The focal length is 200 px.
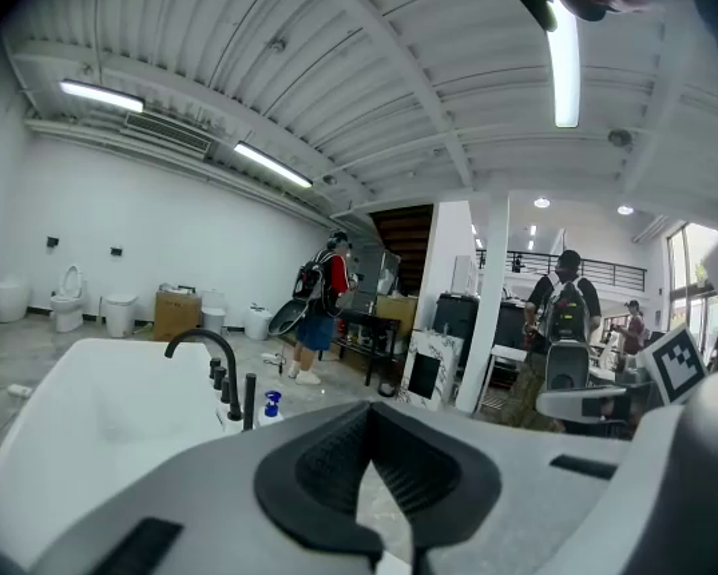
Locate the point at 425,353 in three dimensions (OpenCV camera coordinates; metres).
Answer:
(0.685, 0.676, 1.930)

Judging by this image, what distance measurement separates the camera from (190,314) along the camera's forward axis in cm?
229.4

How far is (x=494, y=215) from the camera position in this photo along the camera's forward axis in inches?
84.33

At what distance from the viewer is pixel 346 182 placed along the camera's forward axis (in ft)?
10.267

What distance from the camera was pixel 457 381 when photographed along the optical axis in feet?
7.024

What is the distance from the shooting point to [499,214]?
210.4 centimetres

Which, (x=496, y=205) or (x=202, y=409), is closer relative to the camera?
(x=202, y=409)

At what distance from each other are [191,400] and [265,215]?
3888 mm

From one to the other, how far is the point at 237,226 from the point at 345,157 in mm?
2245

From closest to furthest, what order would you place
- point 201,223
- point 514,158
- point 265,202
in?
point 514,158 → point 201,223 → point 265,202

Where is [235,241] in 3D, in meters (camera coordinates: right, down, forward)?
(-2.234, -0.866, 3.385)

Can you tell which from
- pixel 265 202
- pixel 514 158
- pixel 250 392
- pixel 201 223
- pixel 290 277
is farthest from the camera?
pixel 290 277

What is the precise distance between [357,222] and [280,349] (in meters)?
3.186

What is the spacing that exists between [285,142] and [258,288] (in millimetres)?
2635

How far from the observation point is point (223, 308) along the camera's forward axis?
3192 mm

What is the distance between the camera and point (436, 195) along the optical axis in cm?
278.4

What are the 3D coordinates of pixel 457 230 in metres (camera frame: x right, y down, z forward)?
(1.931, -1.152, 3.683)

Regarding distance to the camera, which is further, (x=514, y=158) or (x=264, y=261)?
(x=264, y=261)

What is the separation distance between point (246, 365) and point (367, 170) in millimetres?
3231

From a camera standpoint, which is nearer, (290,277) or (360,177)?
(360,177)

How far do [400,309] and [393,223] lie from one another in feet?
6.723

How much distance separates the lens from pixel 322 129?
216.6 cm

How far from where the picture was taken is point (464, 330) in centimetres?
243.4
